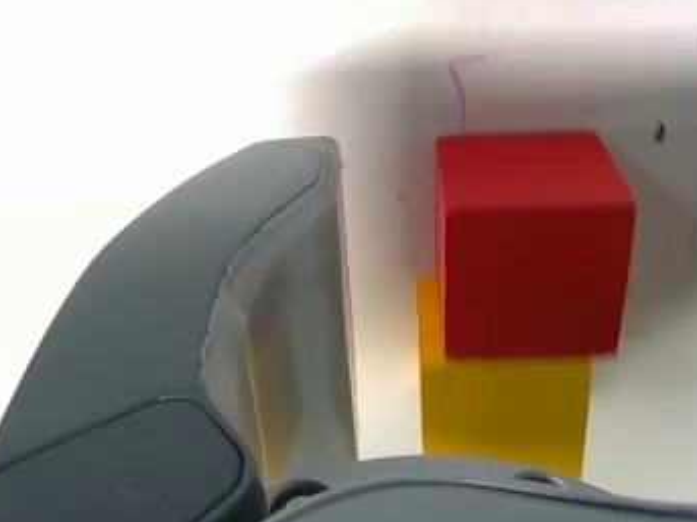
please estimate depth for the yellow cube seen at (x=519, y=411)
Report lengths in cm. 19.7 cm
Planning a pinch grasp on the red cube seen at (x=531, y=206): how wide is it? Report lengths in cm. 4.1 cm
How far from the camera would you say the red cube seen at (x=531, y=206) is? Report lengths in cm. 16.7 cm
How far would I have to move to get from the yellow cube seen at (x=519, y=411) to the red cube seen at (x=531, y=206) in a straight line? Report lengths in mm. 59 mm
